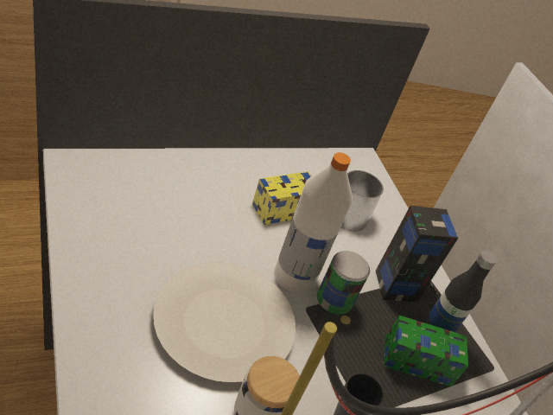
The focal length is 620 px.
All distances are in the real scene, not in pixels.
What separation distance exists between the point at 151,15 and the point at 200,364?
0.653 m

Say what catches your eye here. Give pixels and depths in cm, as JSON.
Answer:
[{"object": "box", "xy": [416, 253], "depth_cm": 116.2}, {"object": "mug", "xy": [360, 203], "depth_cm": 132.3}, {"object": "can", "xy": [343, 282], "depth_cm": 113.4}, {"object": "jar", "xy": [266, 387], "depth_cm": 93.7}]

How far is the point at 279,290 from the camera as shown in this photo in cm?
118.9

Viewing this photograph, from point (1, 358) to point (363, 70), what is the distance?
4.284 feet

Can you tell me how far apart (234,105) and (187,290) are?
0.462 metres

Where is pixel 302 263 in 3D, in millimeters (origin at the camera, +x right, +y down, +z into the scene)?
(49, 104, 1159)

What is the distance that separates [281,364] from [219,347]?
0.156 metres

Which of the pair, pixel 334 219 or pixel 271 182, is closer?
pixel 334 219

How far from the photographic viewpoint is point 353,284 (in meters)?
1.133

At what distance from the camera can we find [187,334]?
108.9 cm

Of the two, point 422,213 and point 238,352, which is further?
point 422,213

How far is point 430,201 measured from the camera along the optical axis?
280.9 cm

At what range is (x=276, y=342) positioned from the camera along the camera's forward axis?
1.110 m

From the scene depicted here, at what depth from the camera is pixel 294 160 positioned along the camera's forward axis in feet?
4.963

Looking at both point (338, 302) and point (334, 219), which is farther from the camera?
point (338, 302)

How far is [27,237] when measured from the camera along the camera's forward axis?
214.2 cm

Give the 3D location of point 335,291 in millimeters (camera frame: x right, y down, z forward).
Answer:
(110, 157, 1157)

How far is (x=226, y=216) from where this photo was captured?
132.2cm
